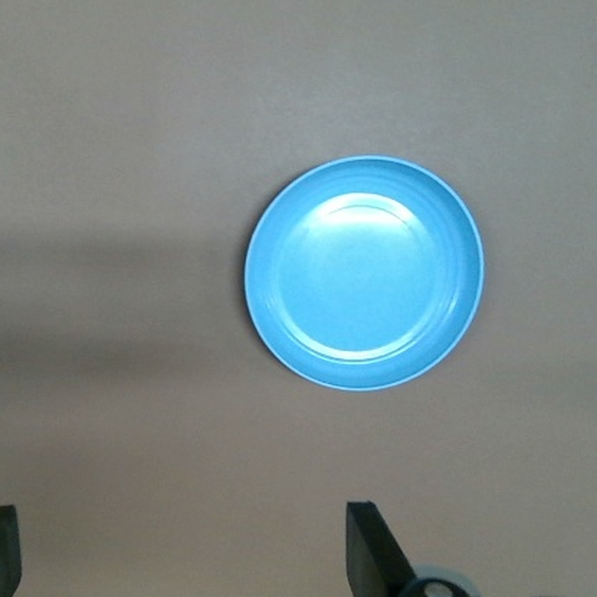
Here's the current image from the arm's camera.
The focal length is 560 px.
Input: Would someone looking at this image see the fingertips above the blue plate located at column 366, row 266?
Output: nope
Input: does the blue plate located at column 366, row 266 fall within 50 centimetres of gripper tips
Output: yep
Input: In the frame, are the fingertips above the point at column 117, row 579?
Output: yep
